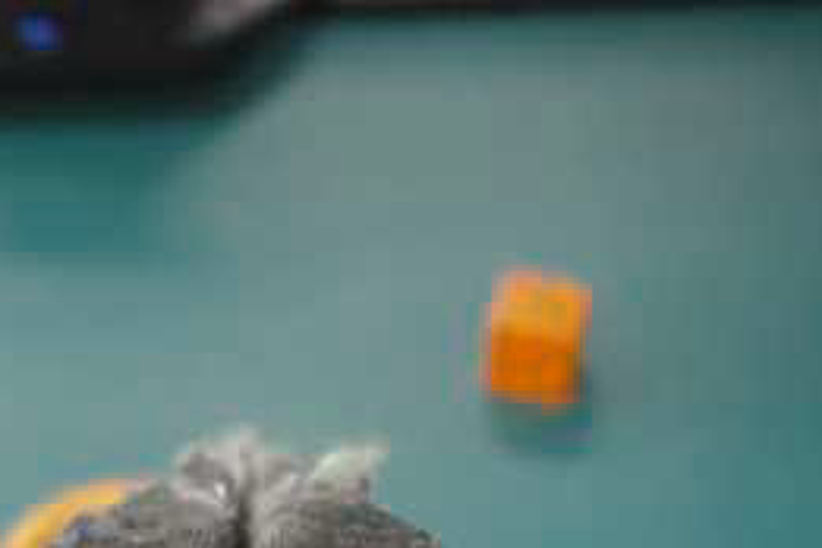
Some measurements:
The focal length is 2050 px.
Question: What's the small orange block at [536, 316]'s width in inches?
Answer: 1.0 inches.

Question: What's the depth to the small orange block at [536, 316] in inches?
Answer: 20.4 inches.

